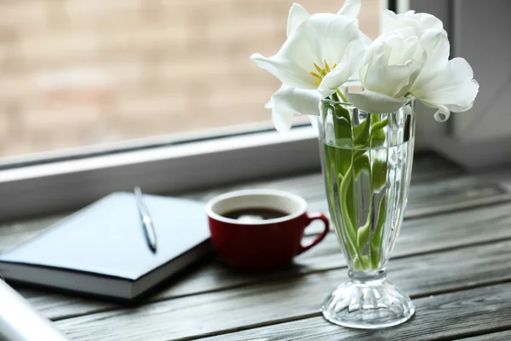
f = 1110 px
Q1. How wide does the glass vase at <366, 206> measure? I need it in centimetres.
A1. 6.4

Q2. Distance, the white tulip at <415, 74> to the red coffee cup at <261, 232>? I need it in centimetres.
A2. 24.5

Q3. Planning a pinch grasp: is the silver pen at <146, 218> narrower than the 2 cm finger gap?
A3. yes

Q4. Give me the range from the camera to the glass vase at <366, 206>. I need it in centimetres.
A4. 93.0

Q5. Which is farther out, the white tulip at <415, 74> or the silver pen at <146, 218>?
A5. silver pen

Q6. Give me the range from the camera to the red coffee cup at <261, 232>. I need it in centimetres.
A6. 102.8

